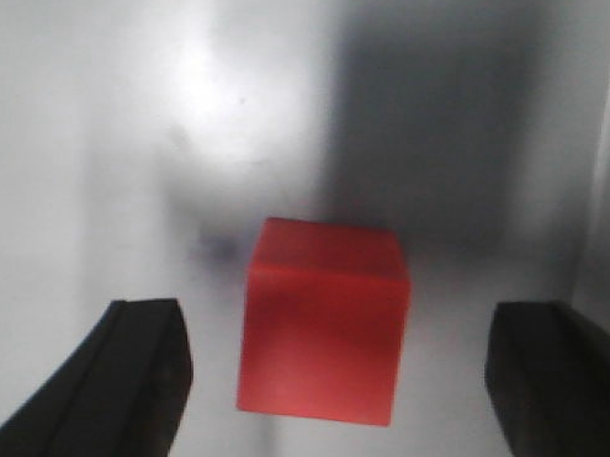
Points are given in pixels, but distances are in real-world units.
Length of the straight line joining pixel 513,31 and pixel 487,279?
approx. 0.067 m
I want to know how far pixel 478,299 is from the camera.
approx. 0.173 m
How much distance separates the camera from pixel 513,31?
approx. 0.149 m
